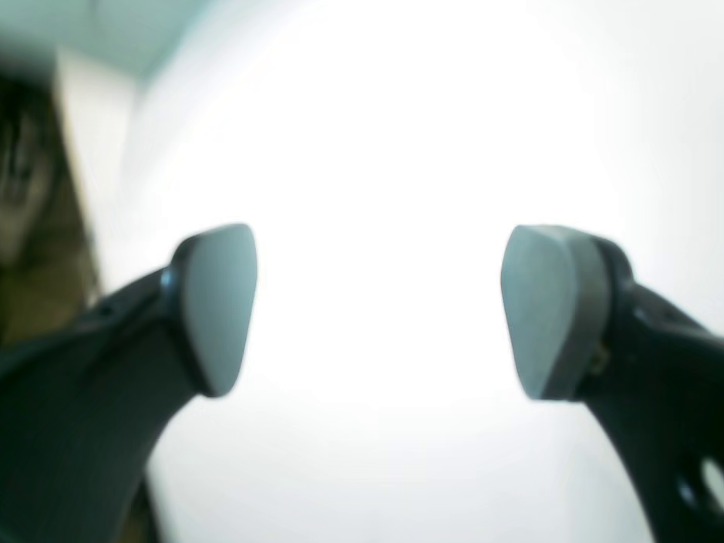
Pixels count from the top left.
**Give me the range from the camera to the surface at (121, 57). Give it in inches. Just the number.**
21.7

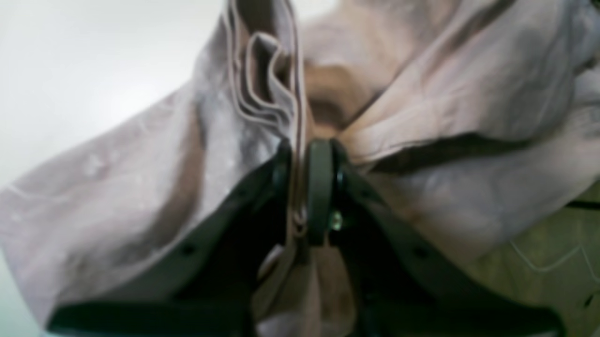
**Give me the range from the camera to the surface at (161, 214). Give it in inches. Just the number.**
5.4

